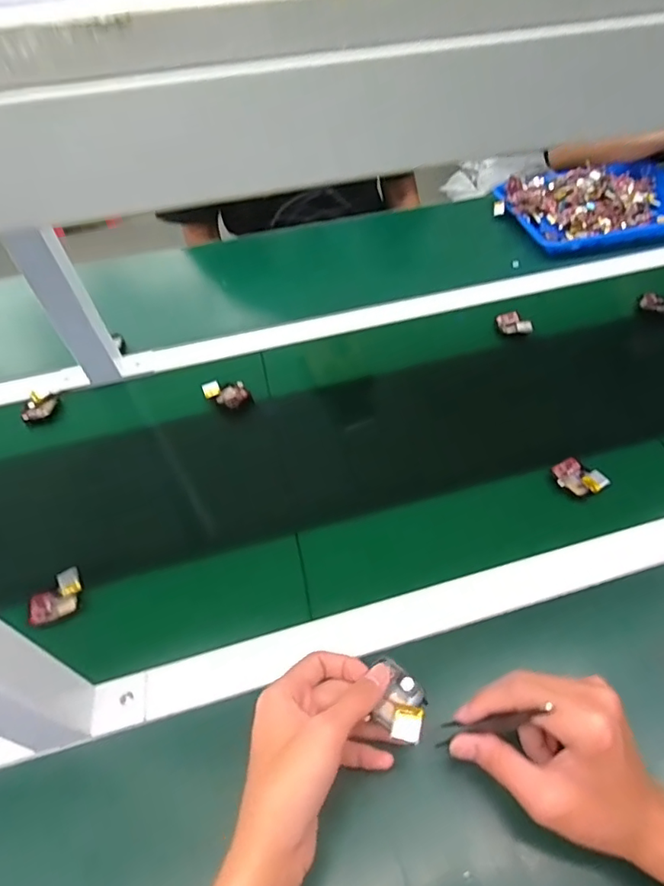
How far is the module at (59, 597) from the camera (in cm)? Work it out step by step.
Edges: (29, 624), (81, 579)
Real size ~ 6.2 cm
Size in the image = sqrt((81 - 29)**2 + (624 - 579)**2) = 69 px
Focal length ~ 530 px
Distance = focal length * real size / size in the image = 530 * 6.2 / 69 = 47.6 cm
